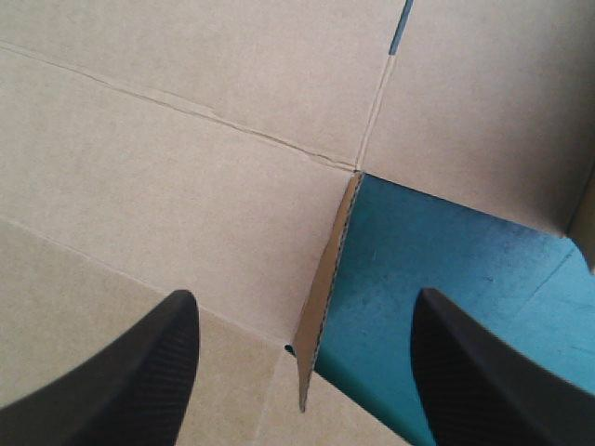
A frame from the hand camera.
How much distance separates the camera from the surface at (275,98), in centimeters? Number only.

25.5

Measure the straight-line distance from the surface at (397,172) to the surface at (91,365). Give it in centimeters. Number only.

18.5

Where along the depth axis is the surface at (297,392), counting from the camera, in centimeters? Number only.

25.5

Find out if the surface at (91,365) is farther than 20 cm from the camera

no

